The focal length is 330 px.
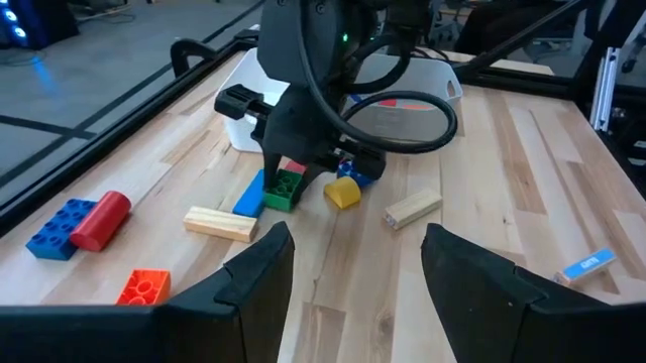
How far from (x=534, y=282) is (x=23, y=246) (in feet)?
1.447

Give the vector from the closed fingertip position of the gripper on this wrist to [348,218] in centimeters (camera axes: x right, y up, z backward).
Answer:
(1.6, -2.0, -27.4)

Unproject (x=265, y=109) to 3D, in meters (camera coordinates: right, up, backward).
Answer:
(-0.062, 0.077, -0.336)

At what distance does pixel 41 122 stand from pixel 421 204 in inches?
102.88

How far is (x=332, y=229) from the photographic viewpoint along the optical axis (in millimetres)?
369

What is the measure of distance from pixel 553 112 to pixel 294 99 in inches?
22.86

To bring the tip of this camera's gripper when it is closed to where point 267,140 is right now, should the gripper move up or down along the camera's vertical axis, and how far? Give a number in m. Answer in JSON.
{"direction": "up", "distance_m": 0.056}

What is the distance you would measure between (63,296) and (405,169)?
1.328 feet

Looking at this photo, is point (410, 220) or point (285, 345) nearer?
point (285, 345)

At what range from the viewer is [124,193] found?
394 millimetres

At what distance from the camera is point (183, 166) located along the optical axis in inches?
17.21

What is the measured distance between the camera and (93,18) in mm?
3656

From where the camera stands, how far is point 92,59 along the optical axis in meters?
2.864

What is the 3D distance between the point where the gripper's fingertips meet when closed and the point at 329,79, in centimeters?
16.6

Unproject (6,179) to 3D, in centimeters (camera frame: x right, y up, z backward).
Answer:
(-163.0, 2.4, -165.1)

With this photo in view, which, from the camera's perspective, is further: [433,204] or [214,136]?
[214,136]

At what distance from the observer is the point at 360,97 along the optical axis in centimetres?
49.8

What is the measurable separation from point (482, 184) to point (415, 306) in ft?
0.729

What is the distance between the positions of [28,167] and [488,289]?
235.0 cm

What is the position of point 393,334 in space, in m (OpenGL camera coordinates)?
(0.058, -0.131, -0.284)

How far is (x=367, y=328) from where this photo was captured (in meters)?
0.287

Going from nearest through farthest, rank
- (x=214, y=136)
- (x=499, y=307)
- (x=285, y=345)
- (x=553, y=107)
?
(x=499, y=307) < (x=285, y=345) < (x=214, y=136) < (x=553, y=107)

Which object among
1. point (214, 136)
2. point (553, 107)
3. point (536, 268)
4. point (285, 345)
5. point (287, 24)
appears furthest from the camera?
point (553, 107)

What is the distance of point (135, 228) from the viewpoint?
35.5 cm

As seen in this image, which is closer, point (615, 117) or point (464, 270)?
point (464, 270)

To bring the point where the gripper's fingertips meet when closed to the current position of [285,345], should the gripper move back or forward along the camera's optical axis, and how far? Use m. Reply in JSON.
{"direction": "forward", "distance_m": 0.163}

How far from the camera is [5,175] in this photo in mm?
1687
